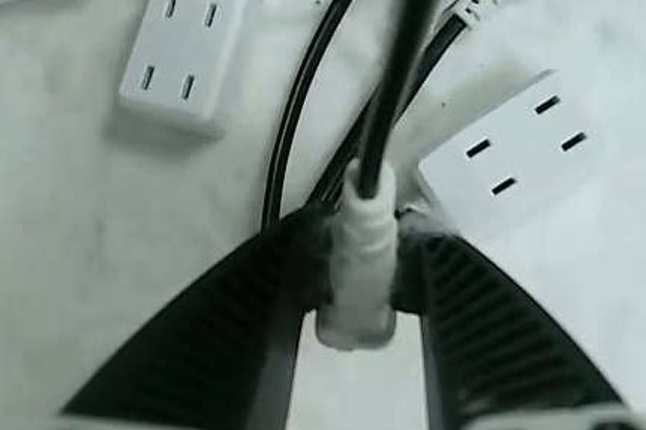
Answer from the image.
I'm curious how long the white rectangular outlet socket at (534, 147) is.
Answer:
Approximately 45mm.
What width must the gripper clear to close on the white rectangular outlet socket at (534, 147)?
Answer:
Approximately 27mm.
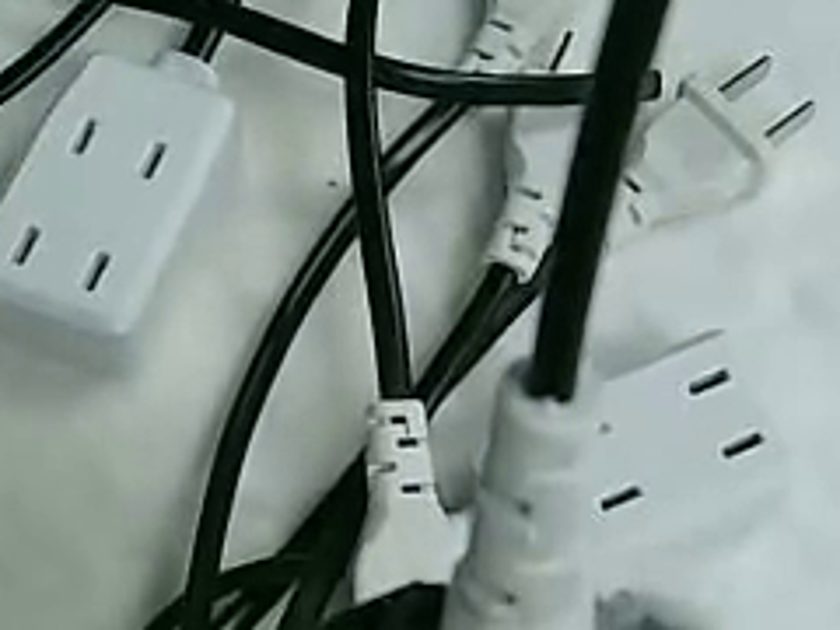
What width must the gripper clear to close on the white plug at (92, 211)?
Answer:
Approximately 29mm.
